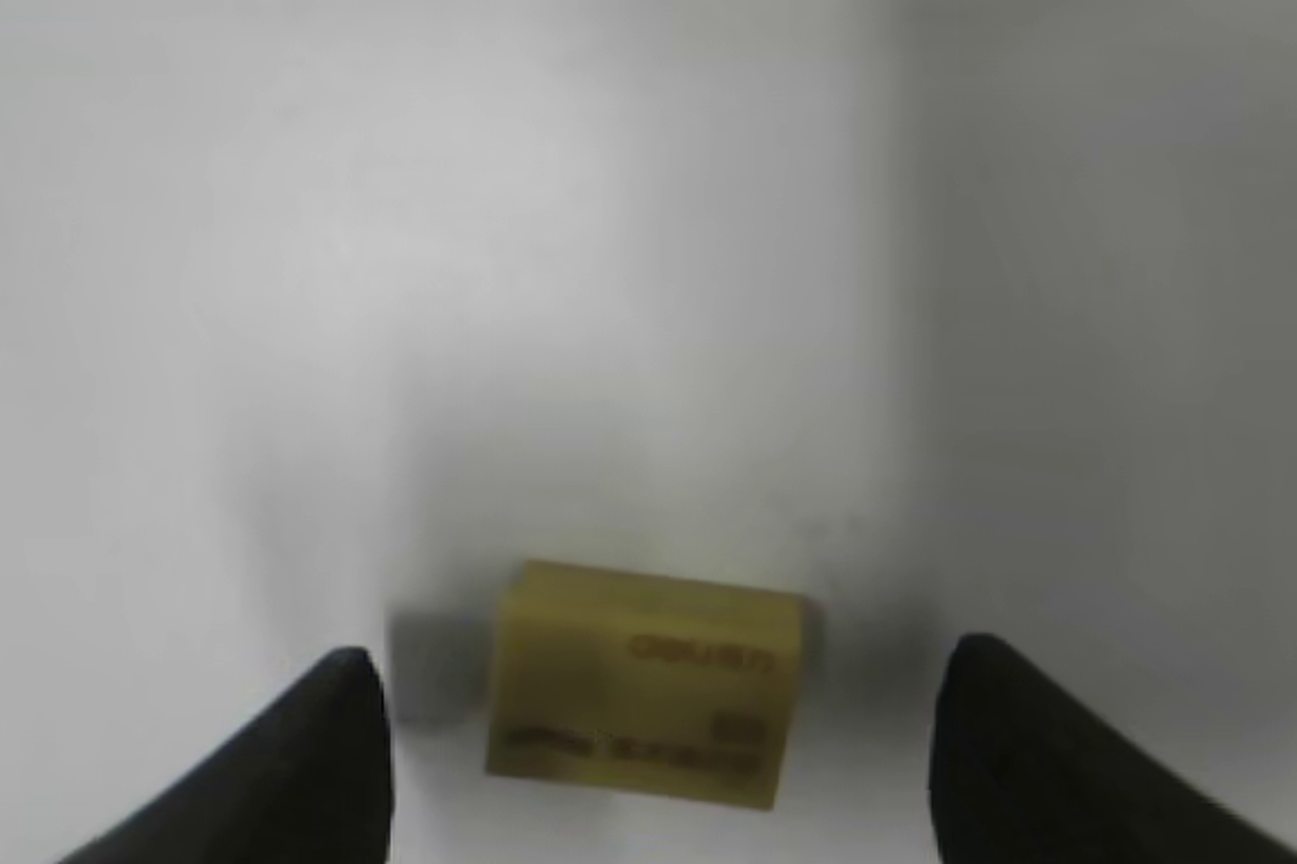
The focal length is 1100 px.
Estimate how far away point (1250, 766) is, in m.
0.121
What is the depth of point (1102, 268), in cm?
10.3
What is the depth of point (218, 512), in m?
0.115
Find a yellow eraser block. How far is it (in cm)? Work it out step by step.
Location: (633, 683)
Endpoints: (494, 664), (794, 703)
Size in the image = sqrt((794 - 494)**2 + (703 - 664)**2) = 303 px
Physical size ~ 3.0 cm
Distance from the camera = focal length * physical size / size in the image = 1100 * 3.0 / 303 = 10.9 cm
